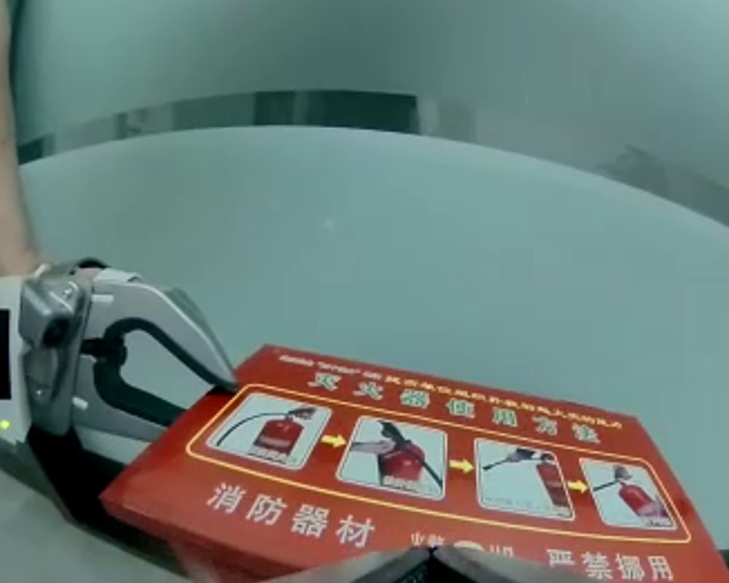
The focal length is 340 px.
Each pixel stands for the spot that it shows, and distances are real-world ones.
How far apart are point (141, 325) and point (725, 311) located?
1.988 feet

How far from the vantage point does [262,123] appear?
0.383 metres

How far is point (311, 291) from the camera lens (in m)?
0.412

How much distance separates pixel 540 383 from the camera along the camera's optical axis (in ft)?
1.232

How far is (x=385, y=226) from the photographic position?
0.377 m

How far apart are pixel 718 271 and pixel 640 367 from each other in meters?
0.162

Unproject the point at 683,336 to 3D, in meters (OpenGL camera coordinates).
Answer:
(0.401, -0.032, -0.314)

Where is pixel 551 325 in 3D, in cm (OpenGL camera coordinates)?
(21.7, -3.1, -35.7)

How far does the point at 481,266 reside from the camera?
1.191 ft

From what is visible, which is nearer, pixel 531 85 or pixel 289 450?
pixel 289 450

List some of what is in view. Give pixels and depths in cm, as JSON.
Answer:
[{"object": "lid", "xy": [428, 456], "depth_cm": 18.5}]

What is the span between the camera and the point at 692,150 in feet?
0.895

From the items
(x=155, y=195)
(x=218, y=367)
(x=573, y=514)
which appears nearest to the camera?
(x=573, y=514)

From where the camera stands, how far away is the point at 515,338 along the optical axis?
37.2 centimetres

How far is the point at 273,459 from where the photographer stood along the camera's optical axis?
0.571ft

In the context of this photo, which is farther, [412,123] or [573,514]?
[412,123]

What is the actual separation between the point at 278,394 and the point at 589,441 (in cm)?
24.2

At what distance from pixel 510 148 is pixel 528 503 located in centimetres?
33.1
